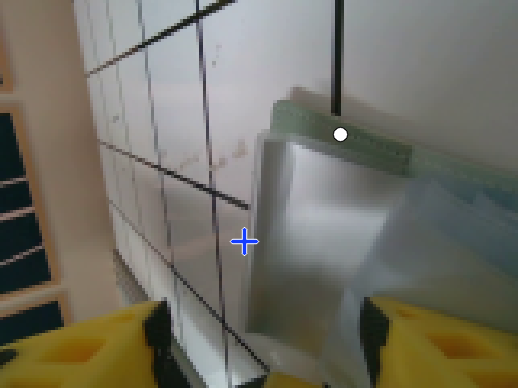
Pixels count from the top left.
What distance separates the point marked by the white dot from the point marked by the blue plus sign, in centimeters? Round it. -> 10
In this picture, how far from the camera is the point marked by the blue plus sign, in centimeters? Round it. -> 18
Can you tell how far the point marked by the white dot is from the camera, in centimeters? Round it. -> 10
